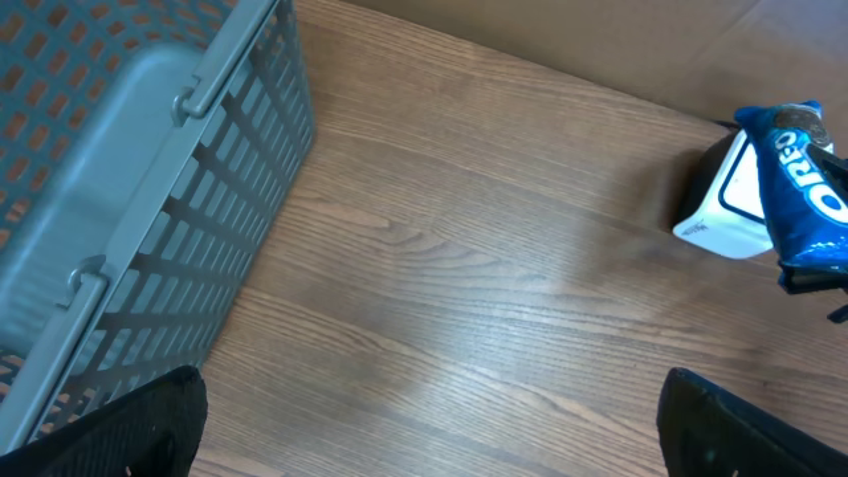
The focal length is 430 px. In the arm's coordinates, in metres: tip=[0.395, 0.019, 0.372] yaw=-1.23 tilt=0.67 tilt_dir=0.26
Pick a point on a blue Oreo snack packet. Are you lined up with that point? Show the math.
Blue Oreo snack packet: at (804, 211)
Spot straight below the gripper: (401, 346)
Offset right in the image ≈ 0.262 m
Offset up in the image ≈ 0.095 m
Image right, in the arm's axes = (cos(yaw), sin(yaw)) = (cos(-1.23), sin(-1.23)) = (0.334, -0.942)
Image up, in the arm's axes = (-sin(yaw), cos(yaw)) = (0.942, 0.334)
Move = offset right · image right + offset up · image up = 0.262 · (0.334, -0.942) + 0.095 · (0.942, 0.334) = (0.177, -0.215) m
Target = tip + move = (0.395, 0.019) + (0.177, -0.215) = (0.572, -0.196) m
Distance to move = √(0.177² + (-0.215)²) = 0.278 m
Lined up (within 0.02 m)? 0.278 ≥ 0.02, so no
